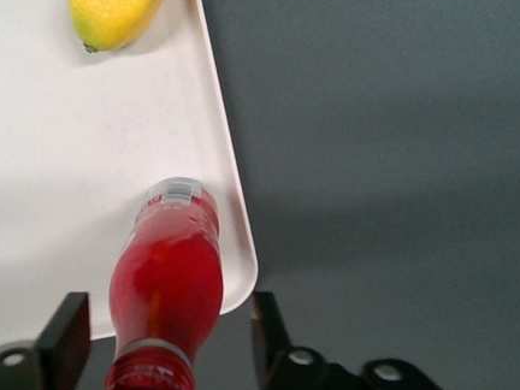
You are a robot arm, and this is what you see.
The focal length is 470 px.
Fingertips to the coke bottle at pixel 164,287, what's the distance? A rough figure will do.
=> 3 cm.
